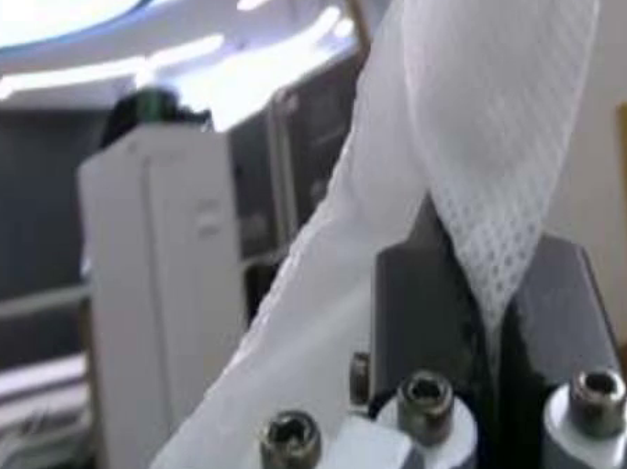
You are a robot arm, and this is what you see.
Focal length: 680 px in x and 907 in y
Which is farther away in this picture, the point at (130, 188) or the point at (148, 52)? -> the point at (148, 52)
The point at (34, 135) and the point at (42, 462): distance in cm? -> approx. 373 centimetres
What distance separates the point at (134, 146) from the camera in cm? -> approx. 201 centimetres
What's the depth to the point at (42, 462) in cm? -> approx. 297 centimetres
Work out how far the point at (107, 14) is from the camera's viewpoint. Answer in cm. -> approx. 615 centimetres
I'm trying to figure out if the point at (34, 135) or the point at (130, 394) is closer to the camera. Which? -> the point at (130, 394)
